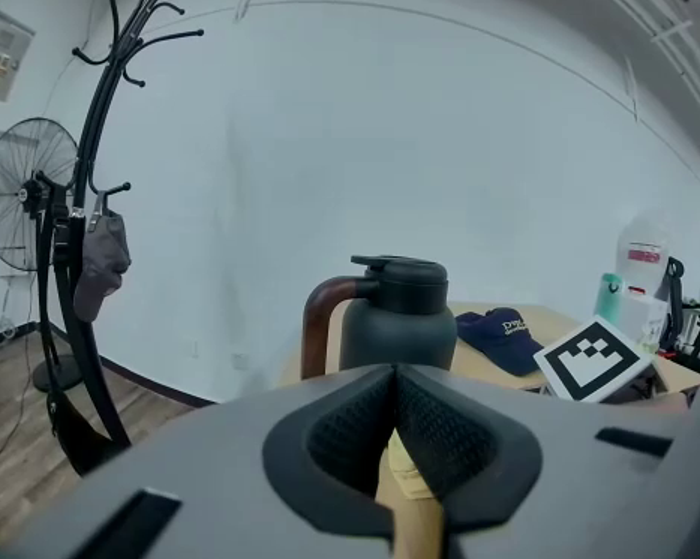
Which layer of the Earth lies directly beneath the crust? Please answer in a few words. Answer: The mantle
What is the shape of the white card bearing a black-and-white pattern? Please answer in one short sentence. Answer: The card is square.
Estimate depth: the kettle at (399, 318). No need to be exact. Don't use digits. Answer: twenty-three centimetres
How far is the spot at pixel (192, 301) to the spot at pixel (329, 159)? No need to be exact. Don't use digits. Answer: ninety-one centimetres
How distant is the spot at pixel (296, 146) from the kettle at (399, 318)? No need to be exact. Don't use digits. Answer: ninety-one centimetres
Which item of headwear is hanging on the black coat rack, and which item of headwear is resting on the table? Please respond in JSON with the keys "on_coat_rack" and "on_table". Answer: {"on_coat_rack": "grey cap", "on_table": "dark blue cap"}
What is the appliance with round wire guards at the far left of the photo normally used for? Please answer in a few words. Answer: Circulating air to cool people
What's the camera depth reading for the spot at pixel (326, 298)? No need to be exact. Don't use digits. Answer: twenty-one centimetres
